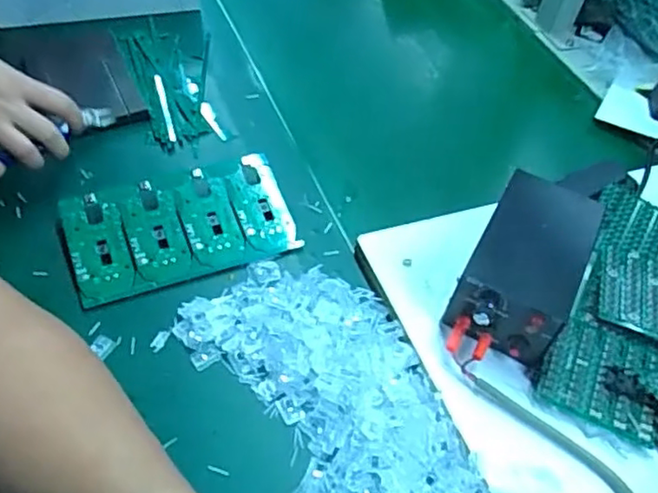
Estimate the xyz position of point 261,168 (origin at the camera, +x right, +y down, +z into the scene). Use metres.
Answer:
(-0.063, -0.073, 0.587)

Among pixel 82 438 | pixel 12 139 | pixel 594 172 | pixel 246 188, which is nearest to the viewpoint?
pixel 82 438

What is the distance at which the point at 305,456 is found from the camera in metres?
0.44

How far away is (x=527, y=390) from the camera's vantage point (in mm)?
486

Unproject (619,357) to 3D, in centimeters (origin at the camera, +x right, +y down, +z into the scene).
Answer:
(22.8, 8.7, 49.2)

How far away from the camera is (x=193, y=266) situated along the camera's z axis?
0.53 m

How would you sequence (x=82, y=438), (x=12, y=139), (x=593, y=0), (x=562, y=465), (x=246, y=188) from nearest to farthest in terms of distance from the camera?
(x=82, y=438)
(x=562, y=465)
(x=12, y=139)
(x=246, y=188)
(x=593, y=0)

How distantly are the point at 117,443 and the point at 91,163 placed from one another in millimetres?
310

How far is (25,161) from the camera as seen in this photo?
1.683 feet

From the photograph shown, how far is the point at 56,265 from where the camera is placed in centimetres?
51.4

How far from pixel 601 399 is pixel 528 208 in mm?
157

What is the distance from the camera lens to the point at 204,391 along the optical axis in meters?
0.47

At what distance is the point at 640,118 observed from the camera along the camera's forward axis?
2.694 feet

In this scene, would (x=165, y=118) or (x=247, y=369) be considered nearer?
(x=247, y=369)

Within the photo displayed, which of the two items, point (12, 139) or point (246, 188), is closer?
point (12, 139)

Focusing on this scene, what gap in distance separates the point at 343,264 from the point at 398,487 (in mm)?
198

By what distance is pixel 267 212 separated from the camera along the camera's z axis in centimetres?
55.8

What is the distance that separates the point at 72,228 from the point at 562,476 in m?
0.42

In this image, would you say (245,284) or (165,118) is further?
(165,118)

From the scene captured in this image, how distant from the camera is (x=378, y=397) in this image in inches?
18.17

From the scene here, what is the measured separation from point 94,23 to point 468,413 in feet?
1.93

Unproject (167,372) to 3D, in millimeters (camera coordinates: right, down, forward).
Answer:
(-123, 96, 476)

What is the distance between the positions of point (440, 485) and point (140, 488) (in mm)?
201
